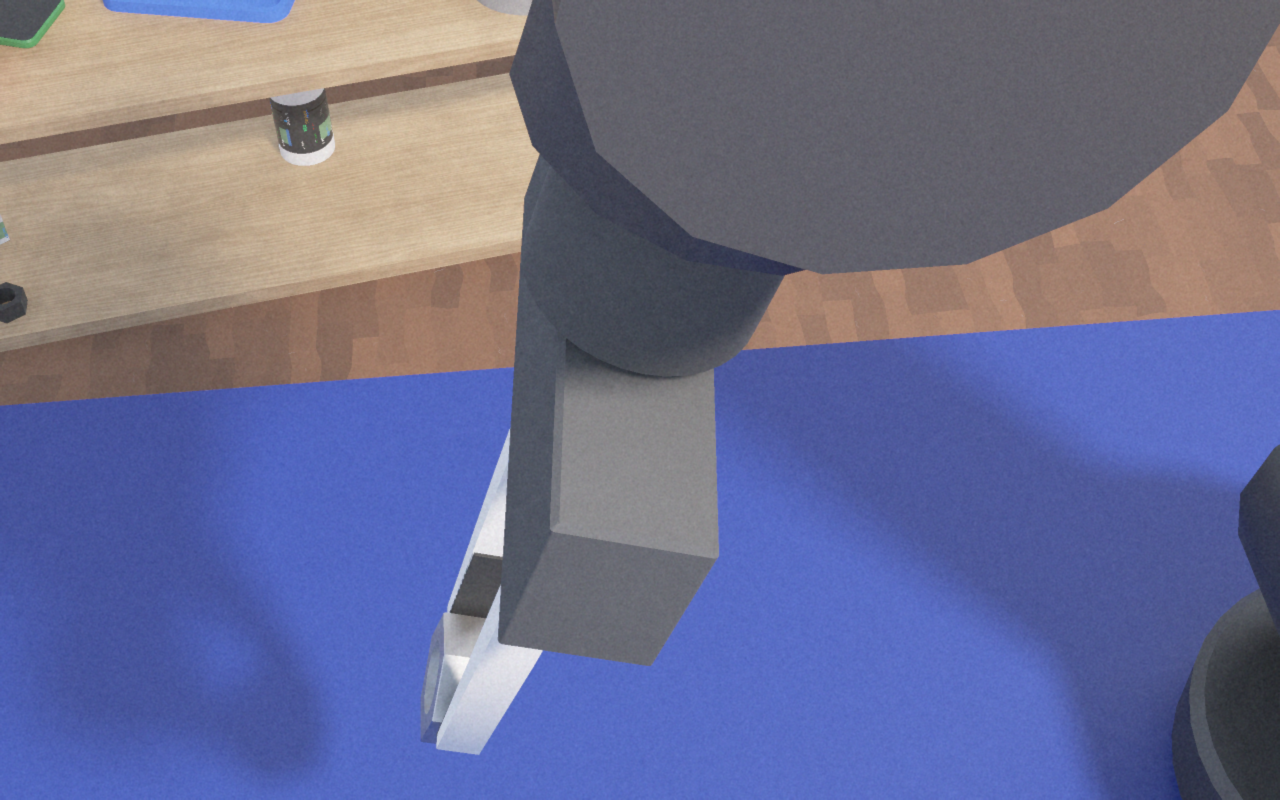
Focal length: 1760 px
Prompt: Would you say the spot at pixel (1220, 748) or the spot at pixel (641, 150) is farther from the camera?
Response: The spot at pixel (1220, 748), it's more distant.

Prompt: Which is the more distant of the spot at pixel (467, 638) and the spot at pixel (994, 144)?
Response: The spot at pixel (467, 638) is further away.

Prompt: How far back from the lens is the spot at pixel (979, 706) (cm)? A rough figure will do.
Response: Roughly 62 centimetres.

